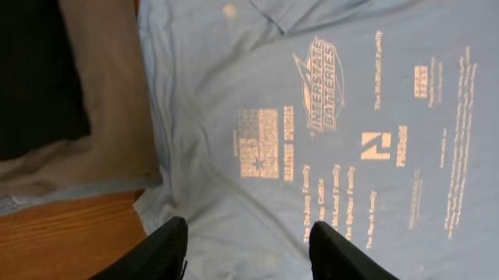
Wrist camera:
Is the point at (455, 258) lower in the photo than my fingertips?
yes
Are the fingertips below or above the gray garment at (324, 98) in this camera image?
below
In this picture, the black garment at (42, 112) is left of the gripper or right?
left
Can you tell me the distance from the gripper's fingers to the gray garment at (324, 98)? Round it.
27 centimeters
